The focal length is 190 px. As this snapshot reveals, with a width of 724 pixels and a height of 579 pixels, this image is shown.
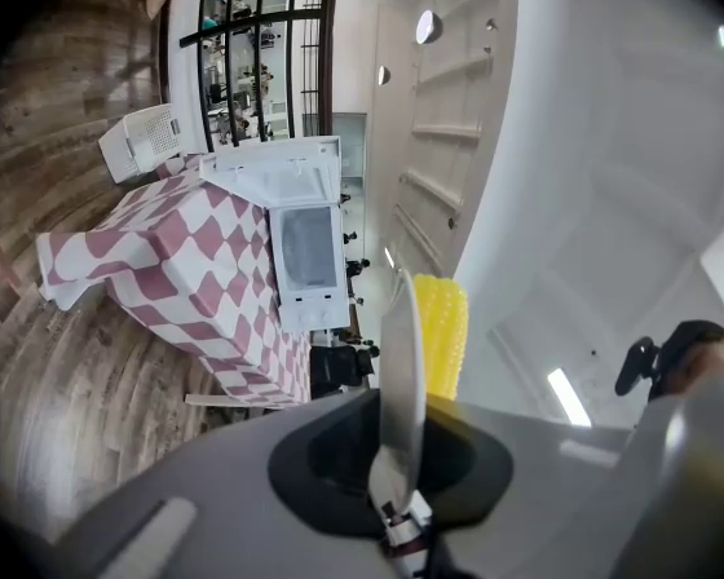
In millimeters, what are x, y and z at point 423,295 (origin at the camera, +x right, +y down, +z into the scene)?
(39, 4, 121)

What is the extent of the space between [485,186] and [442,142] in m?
3.506

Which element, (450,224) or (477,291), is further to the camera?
(450,224)

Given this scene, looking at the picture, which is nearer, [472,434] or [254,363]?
[472,434]

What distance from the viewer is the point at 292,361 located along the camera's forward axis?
2.550ft

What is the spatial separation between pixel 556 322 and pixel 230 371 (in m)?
3.272

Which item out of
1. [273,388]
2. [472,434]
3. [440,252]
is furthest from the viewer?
[440,252]

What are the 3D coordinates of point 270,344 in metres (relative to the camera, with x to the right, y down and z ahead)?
(-0.288, 0.172, 0.578)

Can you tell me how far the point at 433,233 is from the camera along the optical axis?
4.662 metres

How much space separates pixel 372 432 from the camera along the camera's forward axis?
3.72 inches

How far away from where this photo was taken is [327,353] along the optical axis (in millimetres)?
1765

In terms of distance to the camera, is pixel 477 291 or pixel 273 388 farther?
pixel 477 291

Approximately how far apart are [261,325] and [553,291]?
3112mm

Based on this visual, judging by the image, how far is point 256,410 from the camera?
4.603 feet

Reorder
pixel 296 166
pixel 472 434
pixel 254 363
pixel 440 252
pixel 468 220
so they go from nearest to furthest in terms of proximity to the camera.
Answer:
pixel 472 434
pixel 296 166
pixel 254 363
pixel 468 220
pixel 440 252

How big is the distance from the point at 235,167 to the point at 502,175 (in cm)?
180.1

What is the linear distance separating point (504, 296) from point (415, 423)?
10.317 ft

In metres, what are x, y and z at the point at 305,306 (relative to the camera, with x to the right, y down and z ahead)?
(-0.198, 0.061, 0.676)

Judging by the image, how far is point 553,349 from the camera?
6.200ft

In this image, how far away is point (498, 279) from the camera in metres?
2.149

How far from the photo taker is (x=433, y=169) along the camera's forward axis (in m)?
4.225

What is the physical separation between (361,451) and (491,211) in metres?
1.959

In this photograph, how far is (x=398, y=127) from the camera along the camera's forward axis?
4.228 meters
